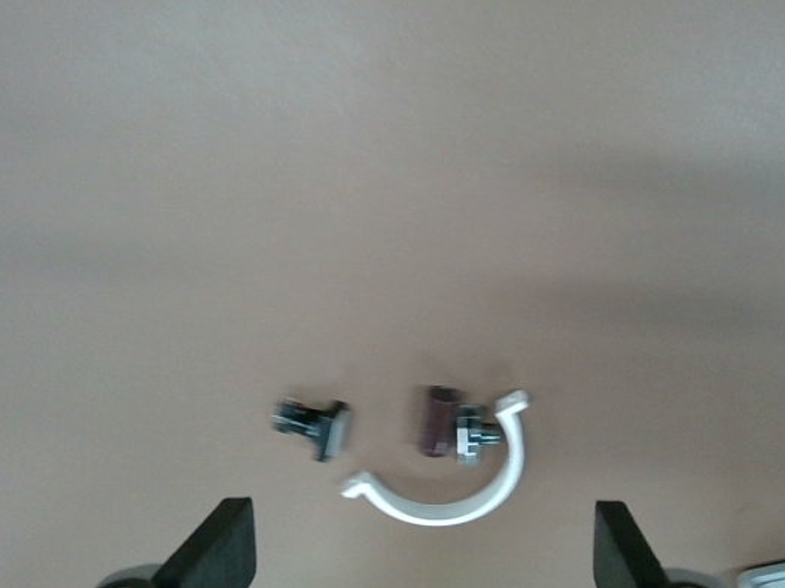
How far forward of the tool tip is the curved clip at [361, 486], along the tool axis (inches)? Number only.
15.2
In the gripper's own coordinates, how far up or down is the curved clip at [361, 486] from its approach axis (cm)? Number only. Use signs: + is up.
-13.9
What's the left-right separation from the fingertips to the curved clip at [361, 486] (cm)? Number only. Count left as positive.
8.7
